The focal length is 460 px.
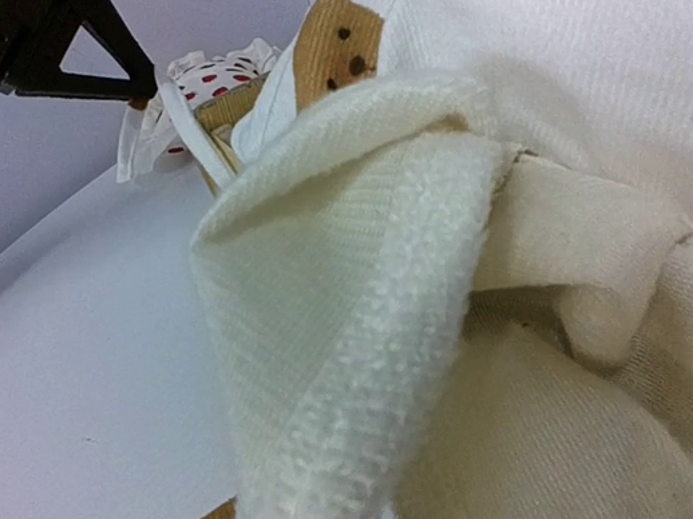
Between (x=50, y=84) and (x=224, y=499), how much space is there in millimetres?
205

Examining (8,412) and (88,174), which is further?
(88,174)

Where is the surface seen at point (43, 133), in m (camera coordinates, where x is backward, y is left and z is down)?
(-0.438, 0.348, -0.150)

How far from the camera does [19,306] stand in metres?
0.323

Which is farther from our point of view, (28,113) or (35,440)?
(28,113)

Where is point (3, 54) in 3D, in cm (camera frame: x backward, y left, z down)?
(-14.6, 14.6, -9.0)

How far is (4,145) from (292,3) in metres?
0.455

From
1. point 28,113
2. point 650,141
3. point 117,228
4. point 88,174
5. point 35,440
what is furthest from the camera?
point 88,174

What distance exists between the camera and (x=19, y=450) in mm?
208

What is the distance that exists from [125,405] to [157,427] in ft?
0.096

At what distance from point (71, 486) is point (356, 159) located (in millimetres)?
218

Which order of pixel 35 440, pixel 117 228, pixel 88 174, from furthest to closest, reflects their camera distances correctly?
pixel 88 174 > pixel 117 228 > pixel 35 440

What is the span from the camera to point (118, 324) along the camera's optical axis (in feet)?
0.886

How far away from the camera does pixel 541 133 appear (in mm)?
77

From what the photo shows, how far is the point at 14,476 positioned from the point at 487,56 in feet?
0.963

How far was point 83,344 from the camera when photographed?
0.263m

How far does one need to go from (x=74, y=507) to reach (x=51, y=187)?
1.377ft

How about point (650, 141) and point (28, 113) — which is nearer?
point (650, 141)

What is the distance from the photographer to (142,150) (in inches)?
15.47

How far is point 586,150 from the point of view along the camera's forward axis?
7.2 centimetres

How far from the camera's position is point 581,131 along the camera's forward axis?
72 millimetres

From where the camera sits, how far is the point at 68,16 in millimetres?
170

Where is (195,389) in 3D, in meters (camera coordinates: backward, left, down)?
(-0.215, 0.075, 0.065)
